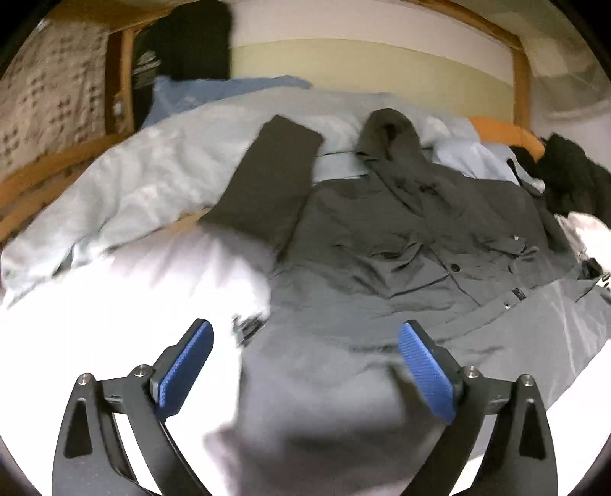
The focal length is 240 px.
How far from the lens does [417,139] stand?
51.0 centimetres

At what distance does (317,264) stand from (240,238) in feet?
0.418

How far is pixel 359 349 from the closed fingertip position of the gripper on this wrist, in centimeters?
7.3

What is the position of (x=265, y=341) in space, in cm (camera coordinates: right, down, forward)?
(-3.2, 7.1, 18.1)

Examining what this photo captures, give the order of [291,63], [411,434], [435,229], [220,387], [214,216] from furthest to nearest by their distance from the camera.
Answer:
[291,63] > [214,216] > [435,229] > [220,387] > [411,434]

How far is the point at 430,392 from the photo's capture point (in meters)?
0.072

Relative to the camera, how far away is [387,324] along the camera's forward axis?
0.635ft

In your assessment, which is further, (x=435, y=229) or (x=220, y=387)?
(x=435, y=229)

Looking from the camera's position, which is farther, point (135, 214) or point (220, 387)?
point (135, 214)

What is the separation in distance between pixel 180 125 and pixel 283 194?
14.22 inches

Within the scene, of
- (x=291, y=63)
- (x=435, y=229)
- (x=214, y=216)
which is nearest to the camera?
(x=435, y=229)

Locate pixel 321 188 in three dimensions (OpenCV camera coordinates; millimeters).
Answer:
(32, -122, 418)

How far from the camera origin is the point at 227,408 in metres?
0.137

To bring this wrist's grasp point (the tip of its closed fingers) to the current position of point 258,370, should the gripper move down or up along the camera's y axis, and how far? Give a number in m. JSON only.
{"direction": "down", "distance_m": 0.054}

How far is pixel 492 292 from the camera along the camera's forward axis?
220 millimetres

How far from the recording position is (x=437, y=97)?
754 mm

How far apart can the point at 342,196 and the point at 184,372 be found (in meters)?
0.380

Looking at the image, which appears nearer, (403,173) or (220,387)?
(220,387)

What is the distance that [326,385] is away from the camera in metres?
0.147

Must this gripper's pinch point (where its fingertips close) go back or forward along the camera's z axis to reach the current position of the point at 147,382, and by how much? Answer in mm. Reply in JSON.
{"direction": "back", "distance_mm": 70}

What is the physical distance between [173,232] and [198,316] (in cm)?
24.1

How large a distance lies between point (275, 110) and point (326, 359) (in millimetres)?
575

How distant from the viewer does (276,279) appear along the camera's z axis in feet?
0.787

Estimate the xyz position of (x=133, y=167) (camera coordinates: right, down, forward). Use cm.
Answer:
(-40.5, -20.9, 42.2)

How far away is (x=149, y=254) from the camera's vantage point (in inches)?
12.55

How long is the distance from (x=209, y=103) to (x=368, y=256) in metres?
0.592

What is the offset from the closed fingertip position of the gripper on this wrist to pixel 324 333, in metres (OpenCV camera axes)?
(0.017, 0.030, 0.055)
